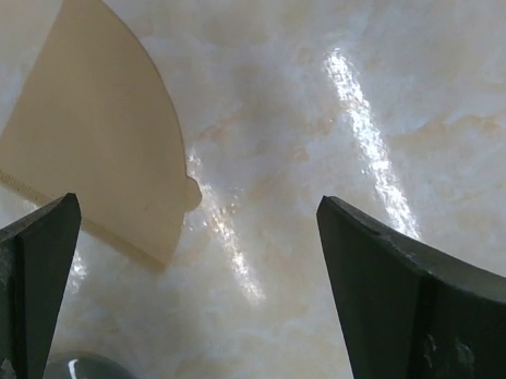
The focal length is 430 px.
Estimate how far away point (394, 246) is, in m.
0.098
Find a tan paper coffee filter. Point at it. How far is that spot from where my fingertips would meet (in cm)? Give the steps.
Where the fingertips would meet: at (198, 205), depth ≈ 14.9 cm
Tan paper coffee filter: at (92, 132), depth ≈ 22.9 cm
Forward = object depth − fingertip depth = 22.9 − 14.9 = 8.0 cm
Right of the fingertips ≈ -5.9 cm
Down from the fingertips ≈ -2.8 cm
Distance = √(forward² + right² + down²) = √(8.0² + (-5.9)² + (-2.8)²) = 10.3 cm
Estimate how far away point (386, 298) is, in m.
0.095
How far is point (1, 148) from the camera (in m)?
0.236
